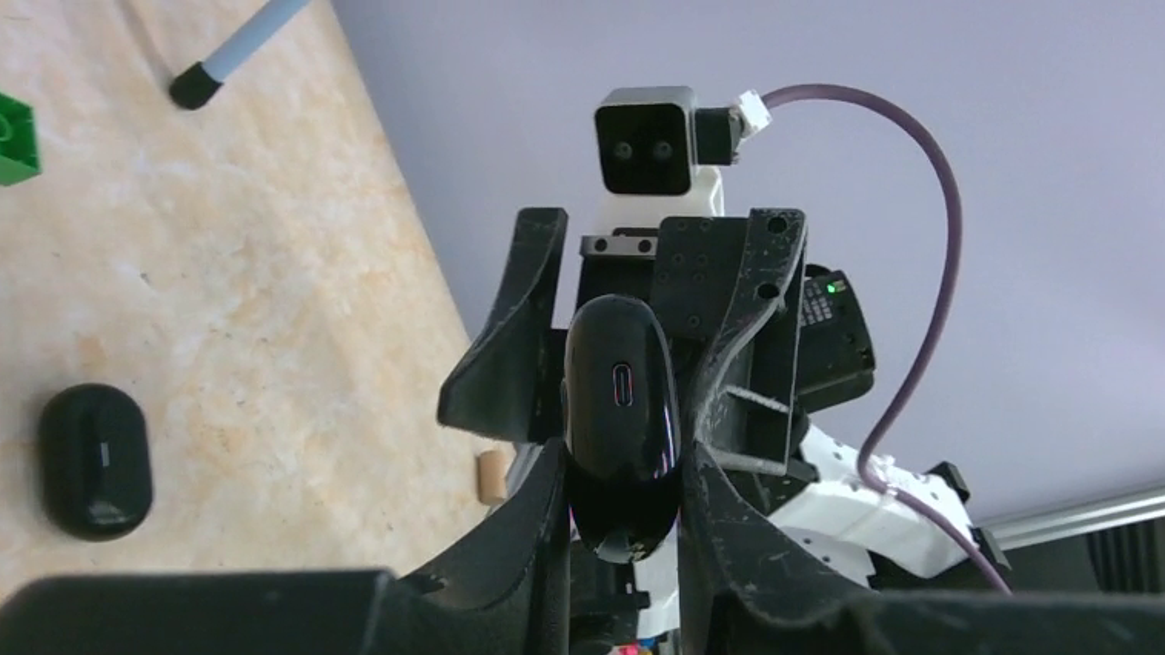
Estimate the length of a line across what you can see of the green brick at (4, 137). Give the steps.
True size ≈ 3.6 cm
Edges: (4, 96), (4, 183)
Size in pixels = 183 − 96 = 87 px
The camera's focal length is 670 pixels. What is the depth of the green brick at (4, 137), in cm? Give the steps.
Distance from the camera = focal length × true size ÷ size in pixels = 670 × 3.6 ÷ 87 = 27.7 cm
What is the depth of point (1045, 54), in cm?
65.3
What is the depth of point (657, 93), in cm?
28.5
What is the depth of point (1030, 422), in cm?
80.4
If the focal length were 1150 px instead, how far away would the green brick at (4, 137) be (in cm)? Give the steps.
Distance from the camera = focal length × true size ÷ size in pixels = 1150 × 3.6 ÷ 87 = 47.6 cm
